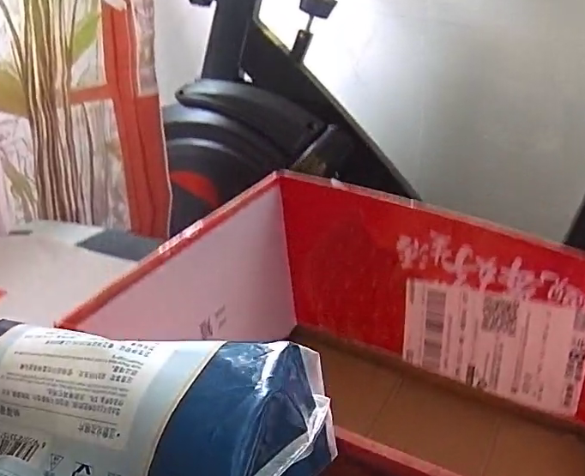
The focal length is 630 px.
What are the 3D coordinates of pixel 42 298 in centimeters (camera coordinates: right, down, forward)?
(-21.5, 4.9, 52.4)

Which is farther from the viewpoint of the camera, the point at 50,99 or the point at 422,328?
the point at 50,99

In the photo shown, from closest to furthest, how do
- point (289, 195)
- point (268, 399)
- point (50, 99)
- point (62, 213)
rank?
point (268, 399) < point (289, 195) < point (50, 99) < point (62, 213)

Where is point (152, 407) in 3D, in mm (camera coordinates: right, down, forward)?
(-31, 38, 138)

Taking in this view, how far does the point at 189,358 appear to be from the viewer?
0.143m

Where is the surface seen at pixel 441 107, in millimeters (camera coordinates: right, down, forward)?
(275, -242, 1138)

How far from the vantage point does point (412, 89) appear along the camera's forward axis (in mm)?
1148

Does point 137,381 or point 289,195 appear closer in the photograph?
point 137,381

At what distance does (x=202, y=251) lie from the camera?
1.202 feet

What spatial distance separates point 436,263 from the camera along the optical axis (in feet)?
1.367

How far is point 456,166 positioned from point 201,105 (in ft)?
1.583

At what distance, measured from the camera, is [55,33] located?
0.655 metres

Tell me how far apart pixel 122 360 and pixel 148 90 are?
0.746 metres

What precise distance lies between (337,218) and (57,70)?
16.11 inches

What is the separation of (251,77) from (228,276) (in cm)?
61.9

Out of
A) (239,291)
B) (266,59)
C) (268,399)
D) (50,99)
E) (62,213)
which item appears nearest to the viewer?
(268,399)

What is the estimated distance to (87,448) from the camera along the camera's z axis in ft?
0.462

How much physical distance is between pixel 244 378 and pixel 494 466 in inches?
11.54

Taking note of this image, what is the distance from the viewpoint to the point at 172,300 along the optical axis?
342 mm

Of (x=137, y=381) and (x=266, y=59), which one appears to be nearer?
(x=137, y=381)

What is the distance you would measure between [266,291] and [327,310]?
5.4 cm

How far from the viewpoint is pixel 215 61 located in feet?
3.148

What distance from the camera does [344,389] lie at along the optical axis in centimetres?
42.6
